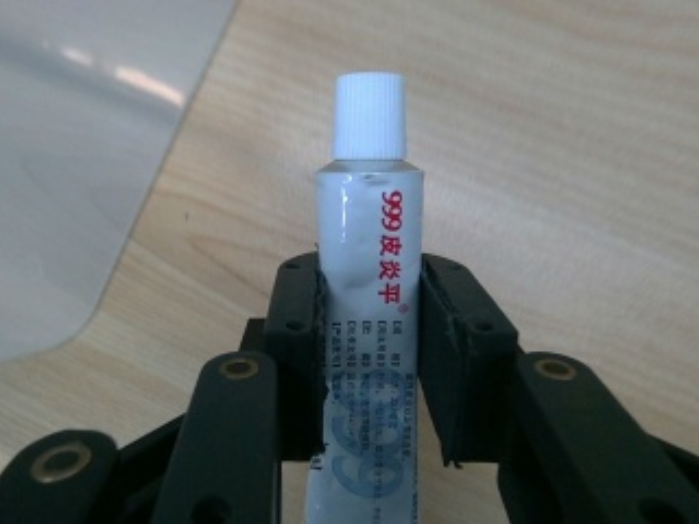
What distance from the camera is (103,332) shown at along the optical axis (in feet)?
0.507

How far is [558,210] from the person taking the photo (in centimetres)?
15.0

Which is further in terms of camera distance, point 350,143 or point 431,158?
point 431,158

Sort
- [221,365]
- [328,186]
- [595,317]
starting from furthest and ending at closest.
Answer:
[595,317]
[328,186]
[221,365]

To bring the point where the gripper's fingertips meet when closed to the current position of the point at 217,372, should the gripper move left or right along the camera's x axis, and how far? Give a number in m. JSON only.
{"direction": "left", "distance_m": 0.023}

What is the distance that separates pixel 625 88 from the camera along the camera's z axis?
0.150 metres

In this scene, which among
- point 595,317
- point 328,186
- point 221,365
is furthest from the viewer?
point 595,317

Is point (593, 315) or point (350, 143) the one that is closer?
point (350, 143)

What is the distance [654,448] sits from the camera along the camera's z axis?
5.6 centimetres

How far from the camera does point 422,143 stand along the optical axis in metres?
0.152

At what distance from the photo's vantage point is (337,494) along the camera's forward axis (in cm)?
9.6

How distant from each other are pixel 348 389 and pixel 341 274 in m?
0.023

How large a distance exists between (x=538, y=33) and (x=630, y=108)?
0.120ft

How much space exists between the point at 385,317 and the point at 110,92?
12.8 cm

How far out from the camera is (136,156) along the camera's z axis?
0.156 m

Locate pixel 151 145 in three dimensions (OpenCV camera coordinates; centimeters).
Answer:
(-6.6, -3.9, 15.6)

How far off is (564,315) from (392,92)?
9.4cm

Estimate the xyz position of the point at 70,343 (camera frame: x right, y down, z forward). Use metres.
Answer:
(-0.094, 0.028, 0.155)

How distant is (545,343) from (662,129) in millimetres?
75

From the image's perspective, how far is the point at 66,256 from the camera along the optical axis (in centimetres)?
15.6

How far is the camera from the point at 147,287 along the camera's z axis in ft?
0.507

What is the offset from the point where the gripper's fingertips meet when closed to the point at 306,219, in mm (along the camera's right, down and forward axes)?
(-18, -22, 41)

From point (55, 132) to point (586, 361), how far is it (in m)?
0.189

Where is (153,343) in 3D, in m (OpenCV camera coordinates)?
(-0.065, 0.027, 0.154)

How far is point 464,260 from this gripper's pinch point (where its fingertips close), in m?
0.051

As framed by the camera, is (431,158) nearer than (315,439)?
No

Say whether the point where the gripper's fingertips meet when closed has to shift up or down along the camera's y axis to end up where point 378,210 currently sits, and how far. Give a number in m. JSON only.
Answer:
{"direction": "up", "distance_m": 0.018}
